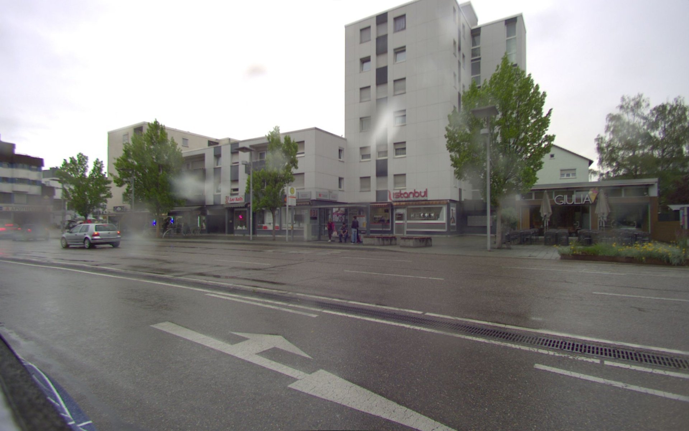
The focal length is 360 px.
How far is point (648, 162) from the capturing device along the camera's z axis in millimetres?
51656

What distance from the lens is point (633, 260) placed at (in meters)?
11.2

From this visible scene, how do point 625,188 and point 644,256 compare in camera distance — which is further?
point 625,188

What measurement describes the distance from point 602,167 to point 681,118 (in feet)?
37.8

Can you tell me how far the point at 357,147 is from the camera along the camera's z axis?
33.9m

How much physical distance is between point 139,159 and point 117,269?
24.9 metres

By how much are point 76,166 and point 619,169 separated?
76.1m

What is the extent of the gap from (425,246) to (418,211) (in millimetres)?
16548

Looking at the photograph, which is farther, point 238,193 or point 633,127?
point 633,127

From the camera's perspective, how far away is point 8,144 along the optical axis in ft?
231

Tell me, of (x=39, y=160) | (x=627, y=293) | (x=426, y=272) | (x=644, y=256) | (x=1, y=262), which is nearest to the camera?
(x=627, y=293)

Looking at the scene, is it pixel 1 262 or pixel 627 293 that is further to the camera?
pixel 1 262

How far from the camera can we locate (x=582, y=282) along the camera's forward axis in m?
8.02

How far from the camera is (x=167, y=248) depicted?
68.7 feet

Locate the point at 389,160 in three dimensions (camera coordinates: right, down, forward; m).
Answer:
(4.54, -4.65, 32.03)

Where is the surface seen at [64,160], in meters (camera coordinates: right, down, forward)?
(-31.90, -6.09, 41.61)

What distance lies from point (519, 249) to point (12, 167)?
303ft

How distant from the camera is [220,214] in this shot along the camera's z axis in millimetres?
39645

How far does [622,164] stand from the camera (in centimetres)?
5556

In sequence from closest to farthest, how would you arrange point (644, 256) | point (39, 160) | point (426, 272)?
point (426, 272) < point (644, 256) < point (39, 160)

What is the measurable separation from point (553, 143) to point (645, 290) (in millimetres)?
11445

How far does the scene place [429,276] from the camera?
9363mm

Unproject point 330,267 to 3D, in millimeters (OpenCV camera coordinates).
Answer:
(-279, 1641, 11349)
